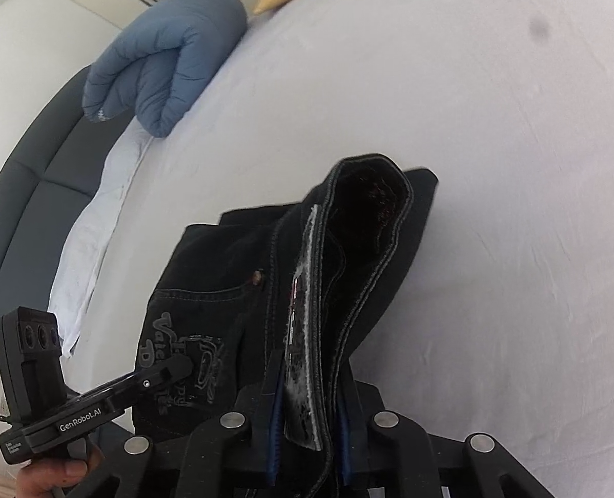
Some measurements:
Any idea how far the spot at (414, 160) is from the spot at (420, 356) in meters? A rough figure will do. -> 0.13 m
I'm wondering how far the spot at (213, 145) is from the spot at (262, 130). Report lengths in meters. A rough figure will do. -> 0.15 m
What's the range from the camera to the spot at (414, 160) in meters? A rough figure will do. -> 0.20 m
